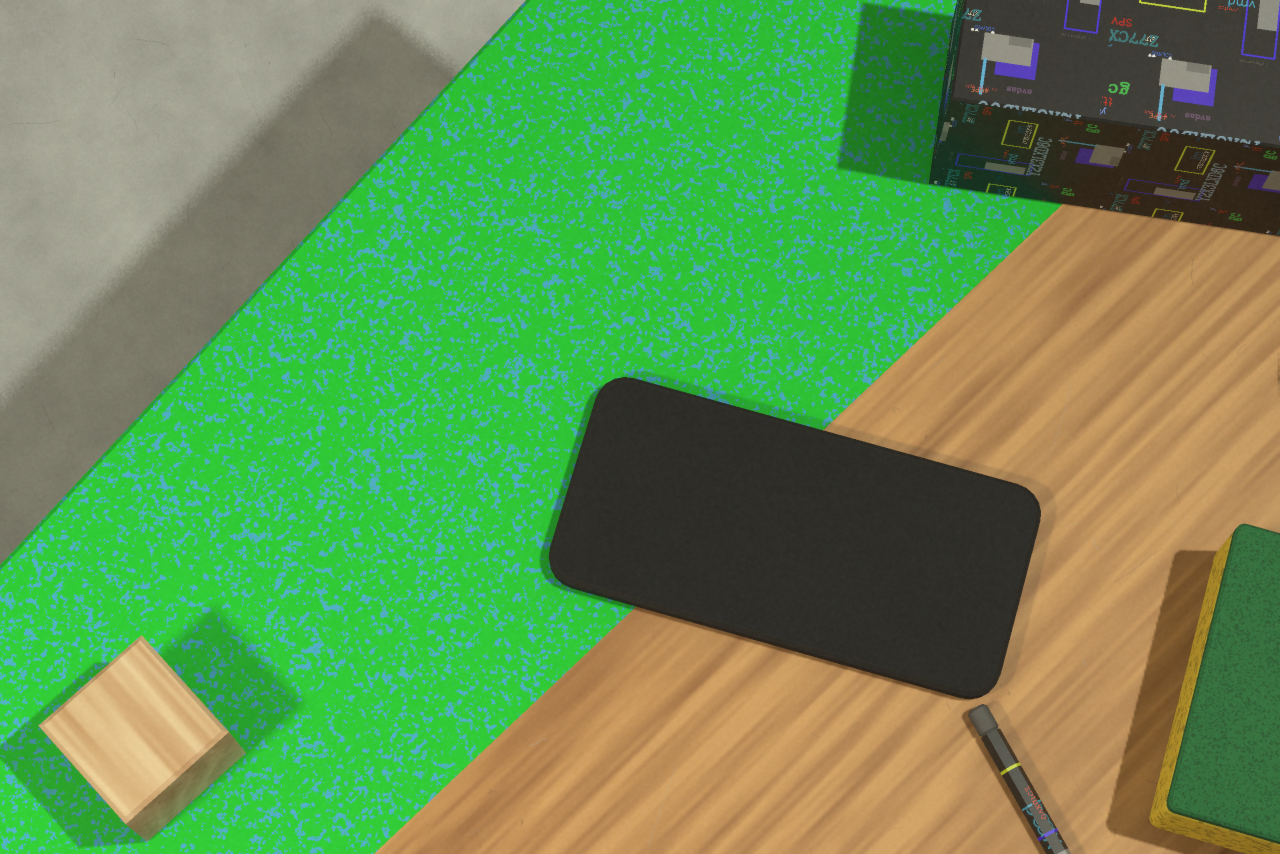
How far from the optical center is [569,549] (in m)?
0.94

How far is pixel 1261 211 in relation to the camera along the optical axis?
37.79 inches

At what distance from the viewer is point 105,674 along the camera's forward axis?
0.90 meters

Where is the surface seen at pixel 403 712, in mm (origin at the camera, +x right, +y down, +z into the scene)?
(-77, 93, 935)

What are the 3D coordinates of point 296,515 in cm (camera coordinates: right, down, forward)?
(-11.5, 3.0, 95.4)

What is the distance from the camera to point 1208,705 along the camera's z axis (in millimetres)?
896

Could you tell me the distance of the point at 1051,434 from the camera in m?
0.96

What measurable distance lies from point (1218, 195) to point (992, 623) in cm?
16.2

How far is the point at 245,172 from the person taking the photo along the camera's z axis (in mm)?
1688

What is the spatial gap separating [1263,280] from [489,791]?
31.4 cm

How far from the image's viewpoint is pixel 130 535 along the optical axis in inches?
37.49

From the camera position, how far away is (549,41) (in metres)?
1.00

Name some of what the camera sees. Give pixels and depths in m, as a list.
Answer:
- phone (796,537): 0.942 m

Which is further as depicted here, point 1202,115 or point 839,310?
point 839,310

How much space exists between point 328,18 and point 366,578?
0.83 meters

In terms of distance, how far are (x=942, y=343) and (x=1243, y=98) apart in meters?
0.13
